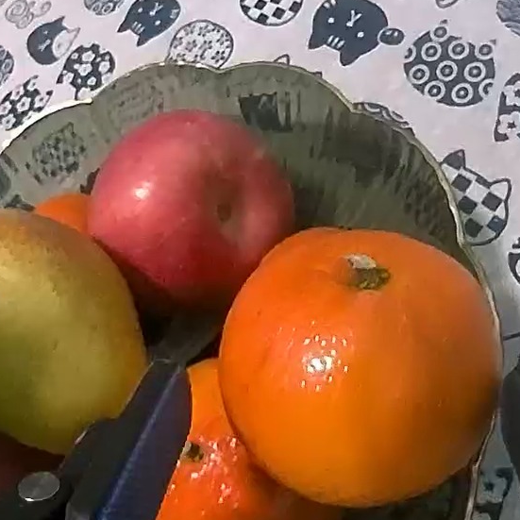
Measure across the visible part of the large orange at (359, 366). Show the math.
Real span ≈ 5.8 cm
Edges: (352, 506), (367, 231)
Apparent span = √((367 − 352)² + (506 − 231)²) = 275 px
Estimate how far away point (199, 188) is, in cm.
17.3
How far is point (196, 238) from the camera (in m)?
0.172
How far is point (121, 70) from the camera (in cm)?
29.8
